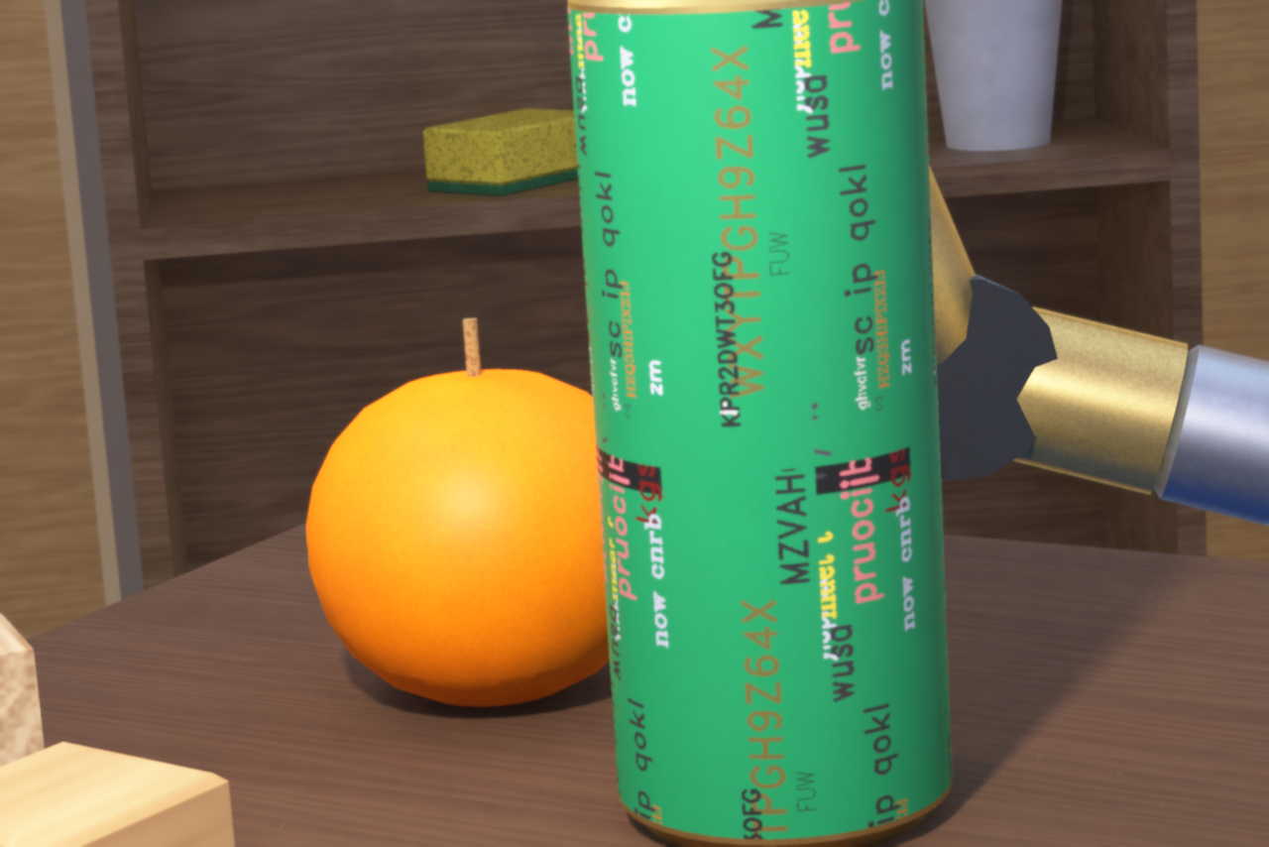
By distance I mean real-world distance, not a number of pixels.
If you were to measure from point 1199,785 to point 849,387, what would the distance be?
0.094 meters

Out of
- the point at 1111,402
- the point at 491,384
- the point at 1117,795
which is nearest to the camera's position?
the point at 1117,795

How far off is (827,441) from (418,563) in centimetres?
9.8

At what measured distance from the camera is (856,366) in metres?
0.436

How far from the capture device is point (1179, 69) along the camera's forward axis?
1.653 meters

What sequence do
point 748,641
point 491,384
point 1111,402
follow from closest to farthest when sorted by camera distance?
point 748,641 → point 491,384 → point 1111,402

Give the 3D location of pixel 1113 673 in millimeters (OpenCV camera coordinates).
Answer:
(86, 45, 533)

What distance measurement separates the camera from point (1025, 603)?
1.901 feet

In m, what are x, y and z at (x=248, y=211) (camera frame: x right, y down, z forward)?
(-0.213, -0.117, 1.642)

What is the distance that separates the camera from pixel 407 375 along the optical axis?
1797 millimetres

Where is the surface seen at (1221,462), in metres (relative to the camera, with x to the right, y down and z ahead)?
(0.162, 0.011, 0.821)

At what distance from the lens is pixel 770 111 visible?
0.425m

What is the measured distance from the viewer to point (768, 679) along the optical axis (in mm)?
444

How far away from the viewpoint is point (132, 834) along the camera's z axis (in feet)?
1.300

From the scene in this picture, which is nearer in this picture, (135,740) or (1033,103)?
(135,740)

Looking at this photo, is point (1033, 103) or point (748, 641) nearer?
point (748, 641)

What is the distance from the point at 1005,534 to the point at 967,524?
0.085 ft

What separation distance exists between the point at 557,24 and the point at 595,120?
1339 mm

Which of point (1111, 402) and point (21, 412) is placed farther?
point (21, 412)

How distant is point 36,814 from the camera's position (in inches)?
15.66

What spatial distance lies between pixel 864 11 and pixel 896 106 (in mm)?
16

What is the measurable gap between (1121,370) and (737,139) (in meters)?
0.419

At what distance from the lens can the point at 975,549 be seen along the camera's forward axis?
61.9cm
